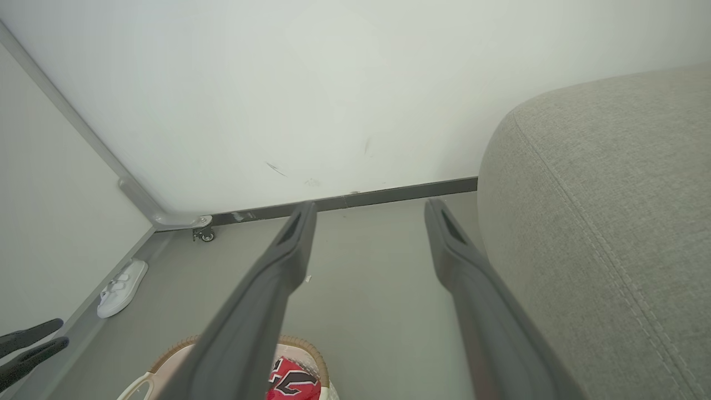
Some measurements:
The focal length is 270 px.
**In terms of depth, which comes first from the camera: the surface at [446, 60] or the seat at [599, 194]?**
The seat at [599, 194].

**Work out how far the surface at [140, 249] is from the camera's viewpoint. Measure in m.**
0.848 metres.

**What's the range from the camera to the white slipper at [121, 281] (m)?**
0.741 metres.

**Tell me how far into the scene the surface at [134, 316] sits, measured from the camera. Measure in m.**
0.694 metres.

